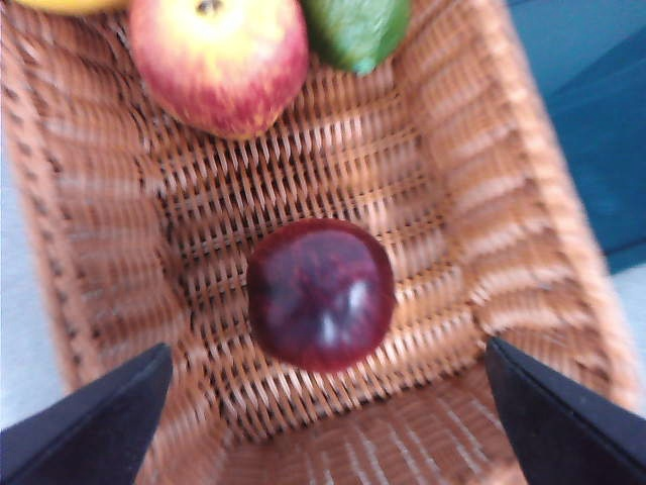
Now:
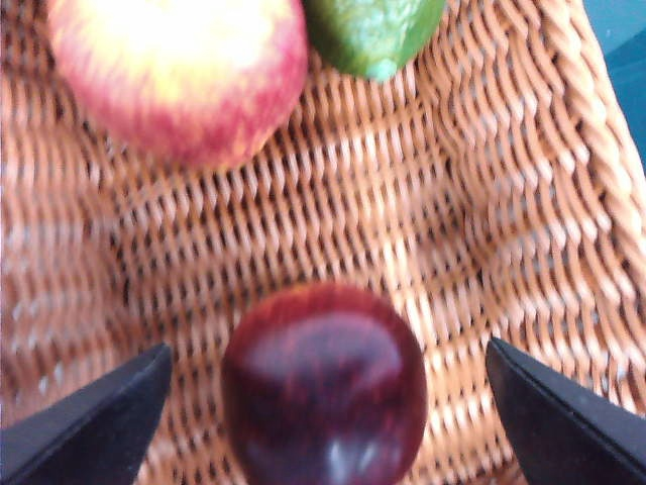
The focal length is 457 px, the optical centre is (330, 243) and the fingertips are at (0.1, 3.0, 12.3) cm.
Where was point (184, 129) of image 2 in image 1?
[223, 103]
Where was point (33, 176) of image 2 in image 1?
[106, 142]
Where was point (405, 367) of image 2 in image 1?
[376, 266]
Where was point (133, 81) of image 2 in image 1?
[191, 67]
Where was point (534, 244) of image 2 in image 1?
[480, 195]
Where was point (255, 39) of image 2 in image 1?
[273, 40]
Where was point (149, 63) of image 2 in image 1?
[203, 54]
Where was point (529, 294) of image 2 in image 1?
[478, 235]
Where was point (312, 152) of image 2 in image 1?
[312, 130]
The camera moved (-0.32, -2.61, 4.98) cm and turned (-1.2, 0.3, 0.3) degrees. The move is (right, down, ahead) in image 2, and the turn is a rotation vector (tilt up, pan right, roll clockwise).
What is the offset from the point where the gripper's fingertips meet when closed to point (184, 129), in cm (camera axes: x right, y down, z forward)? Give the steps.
Match in image 1: (223, 103)
Lens distortion: small
With the camera's turn undone = (223, 103) rotated by (1.2, -0.3, -0.3) degrees = (219, 93)
Parallax in y = 93 - 129 = -36 px
Pixels from centre = 93 - 243 = -150 px
Depth = (focal length * move down - pixels from centre * move ahead) / parallax = (457 * (-2.61) - (-150) * 4.98) / (-36) = (-1192.77 - (-747)) / (-36) = -445.77 / (-36) = 12.4 cm
Right of the camera = (x - centre x) * depth / focal length = (184 - 330) * 12.4 / 457 = -4.0 cm
Down from the camera = (y - centre y) * depth / focal length = (129 - 243) * 12.4 / 457 = -3.1 cm
From the fingertips = (right, down, depth) - fingertips = (-4.0, -3.1, 12.4) - (0.1, 3.0, 12.3) = (-4.1, -6.1, 0.1) cm
Between the fingers? no
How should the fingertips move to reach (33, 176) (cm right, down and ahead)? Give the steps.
Match in image 1: (106, 142)
Lens distortion: small
With the camera's turn undone = (106, 142) rotated by (1.2, -0.3, -0.3) degrees = (101, 133)
Parallax in x = 101 - 33 = 68 px
Pixels from centre = 101 - 330 = -229 px
Depth = (focal length * move right - pixels from centre * move ahead) / parallax = (457 * (-0.32) - (-229) * 4.98) / 68 = (-146.24 - (-1140.42)) / 68 = 994.18 / 68 = 14.6 cm
Right of the camera = (x - centre x) * depth / focal length = (33 - 330) * 14.6 / 457 = -9.5 cm
Down from the camera = (y - centre y) * depth / focal length = (176 - 243) * 14.6 / 457 = -2.1 cm
From the fingertips = (right, down, depth) - fingertips = (-9.5, -2.1, 14.6) - (0.1, 3.0, 12.3) = (-9.6, -5.1, 2.3) cm
Between the fingers? no
